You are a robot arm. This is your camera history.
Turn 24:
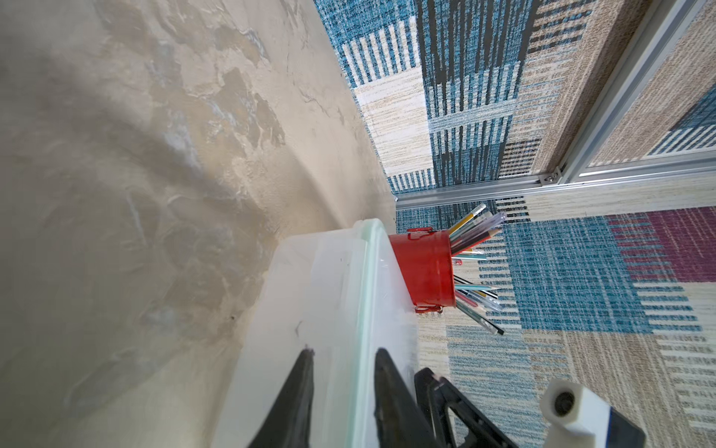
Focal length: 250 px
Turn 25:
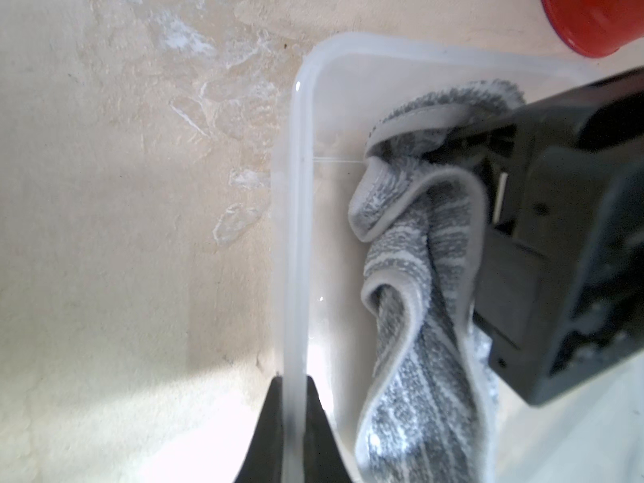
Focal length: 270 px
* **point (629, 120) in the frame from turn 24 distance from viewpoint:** 431mm.
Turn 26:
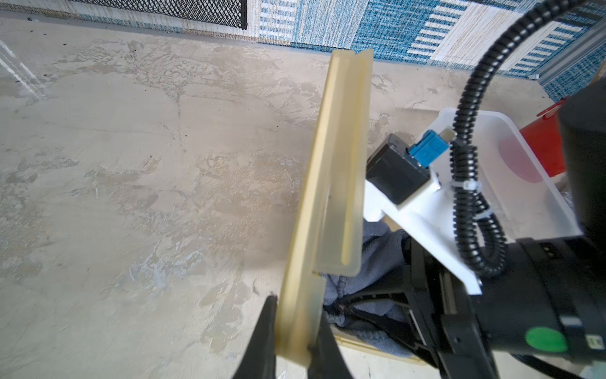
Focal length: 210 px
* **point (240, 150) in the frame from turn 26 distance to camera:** 288mm.
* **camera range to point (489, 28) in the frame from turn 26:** 459mm.
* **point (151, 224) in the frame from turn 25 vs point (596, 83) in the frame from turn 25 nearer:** Point (596, 83) in the frame from turn 25.
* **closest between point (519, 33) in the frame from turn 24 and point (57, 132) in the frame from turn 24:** Point (57, 132) in the frame from turn 24.
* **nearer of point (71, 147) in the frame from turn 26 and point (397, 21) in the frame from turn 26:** Point (71, 147) in the frame from turn 26.
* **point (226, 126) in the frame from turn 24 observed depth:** 143mm.
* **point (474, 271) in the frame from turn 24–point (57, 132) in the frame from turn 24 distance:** 639mm.
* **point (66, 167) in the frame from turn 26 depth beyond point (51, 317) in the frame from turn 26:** 53mm.
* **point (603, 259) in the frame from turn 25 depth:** 69mm.
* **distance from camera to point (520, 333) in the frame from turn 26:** 112mm.
